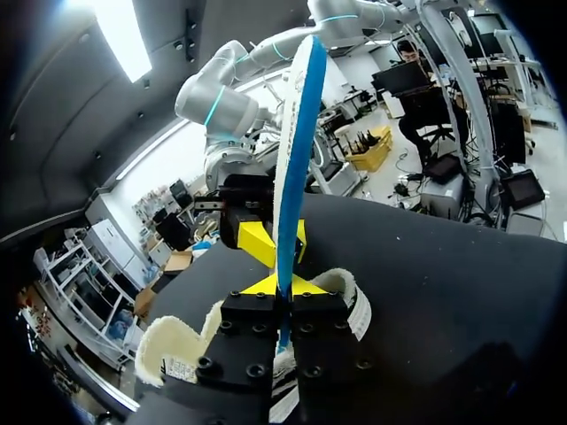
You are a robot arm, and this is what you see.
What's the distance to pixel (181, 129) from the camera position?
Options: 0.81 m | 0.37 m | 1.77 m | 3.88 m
3.88 m
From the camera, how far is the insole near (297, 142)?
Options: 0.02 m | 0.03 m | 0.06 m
0.06 m
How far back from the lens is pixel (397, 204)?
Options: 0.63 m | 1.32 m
1.32 m
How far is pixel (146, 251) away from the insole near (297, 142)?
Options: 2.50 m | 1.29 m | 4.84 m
4.84 m
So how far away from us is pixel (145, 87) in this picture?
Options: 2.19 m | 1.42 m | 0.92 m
2.19 m
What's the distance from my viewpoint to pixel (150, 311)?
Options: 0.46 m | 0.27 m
0.46 m
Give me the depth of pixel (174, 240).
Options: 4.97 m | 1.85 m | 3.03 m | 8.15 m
3.03 m
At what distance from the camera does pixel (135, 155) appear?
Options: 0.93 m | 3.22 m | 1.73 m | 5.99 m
3.22 m
